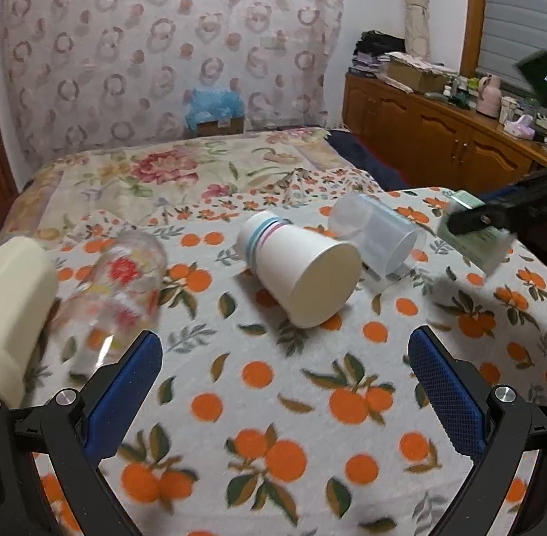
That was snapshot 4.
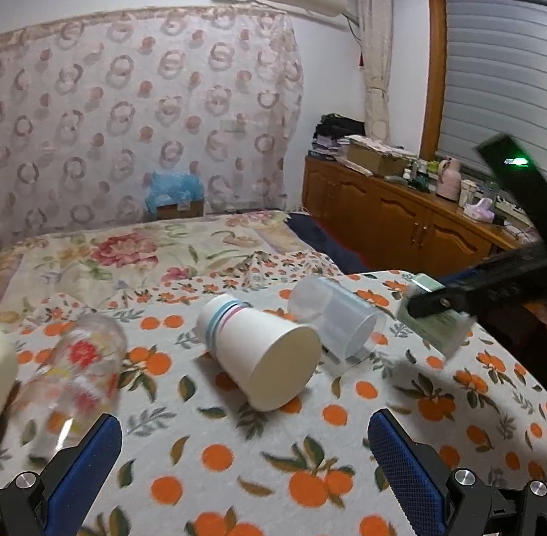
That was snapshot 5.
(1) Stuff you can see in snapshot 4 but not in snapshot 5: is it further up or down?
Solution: down
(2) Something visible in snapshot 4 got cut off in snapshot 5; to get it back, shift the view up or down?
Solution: down
